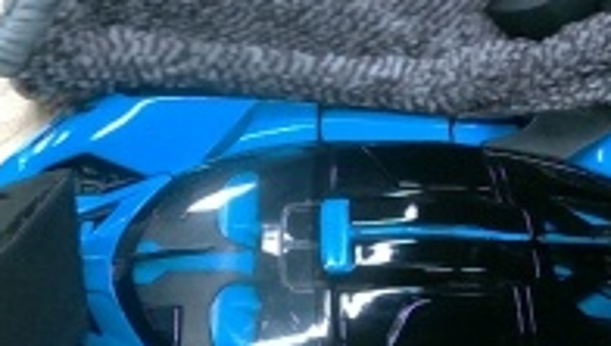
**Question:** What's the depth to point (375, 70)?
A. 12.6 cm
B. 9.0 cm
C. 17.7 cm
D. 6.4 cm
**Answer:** A

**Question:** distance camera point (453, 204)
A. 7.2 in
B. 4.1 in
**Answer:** B

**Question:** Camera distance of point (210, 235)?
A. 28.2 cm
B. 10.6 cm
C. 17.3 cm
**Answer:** B

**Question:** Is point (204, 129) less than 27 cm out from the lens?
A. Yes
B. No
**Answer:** A

